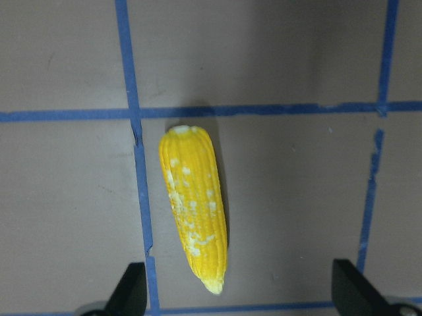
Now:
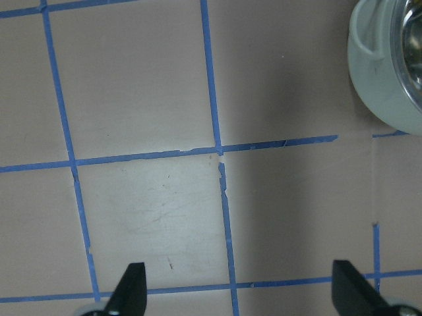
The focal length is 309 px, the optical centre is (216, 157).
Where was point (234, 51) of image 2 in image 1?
out of view
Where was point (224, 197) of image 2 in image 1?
[371, 184]
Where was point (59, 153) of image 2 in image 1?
[112, 93]
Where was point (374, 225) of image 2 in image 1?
out of view
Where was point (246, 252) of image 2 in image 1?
[378, 256]
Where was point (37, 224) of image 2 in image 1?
[67, 207]
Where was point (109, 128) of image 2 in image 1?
[206, 57]
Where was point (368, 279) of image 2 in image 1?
out of view
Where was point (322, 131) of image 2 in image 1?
out of view
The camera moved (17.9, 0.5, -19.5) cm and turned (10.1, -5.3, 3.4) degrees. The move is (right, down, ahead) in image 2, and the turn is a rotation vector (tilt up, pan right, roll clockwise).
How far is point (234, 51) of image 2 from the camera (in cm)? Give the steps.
Same point in image 1: out of view, so can't triangulate
Depth ≈ 44.8 cm
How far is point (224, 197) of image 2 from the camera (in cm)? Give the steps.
Same point in image 1: (371, 184)
Lens distortion: small
Corrected for the turn = (371, 184) rotated by (-10.1, 5.3, -3.4) degrees = (417, 232)
Parallax in x = 417 - 224 = 193 px
Pixels from centre = 417 - 216 = 201 px
Depth = (focal length × move right - pixels from centre × move ahead) / parallax = (309 × 17.9 - 201 × (-19.5)) / 193 = (5531.1 - (-3919.5)) / 193 = 9450.6 / 193 = 49.0 cm
